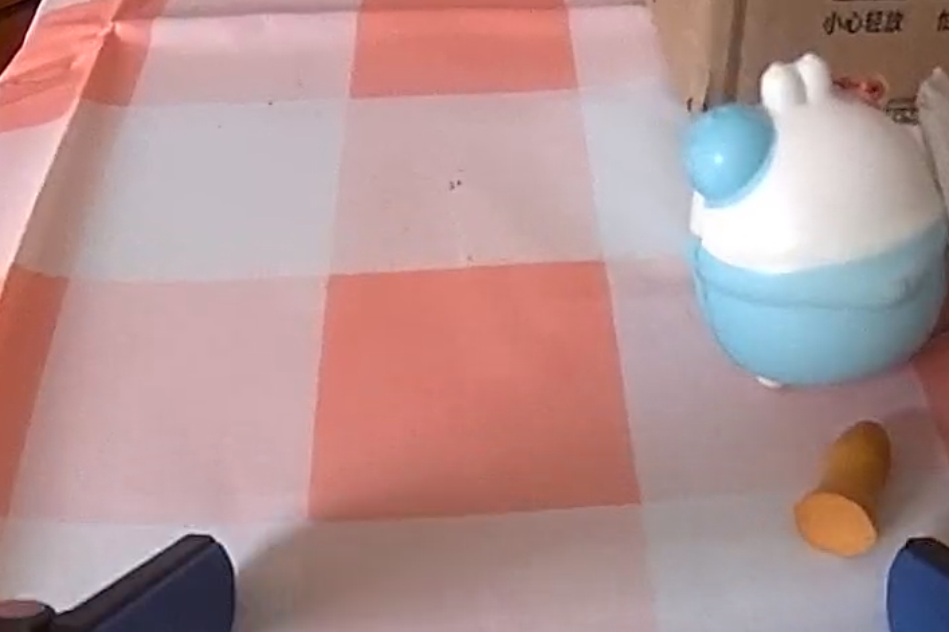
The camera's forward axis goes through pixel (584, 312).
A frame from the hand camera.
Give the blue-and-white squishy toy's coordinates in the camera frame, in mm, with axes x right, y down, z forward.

[39, -17, 150]

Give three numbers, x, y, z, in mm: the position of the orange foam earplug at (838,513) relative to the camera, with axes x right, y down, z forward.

[43, 31, 149]

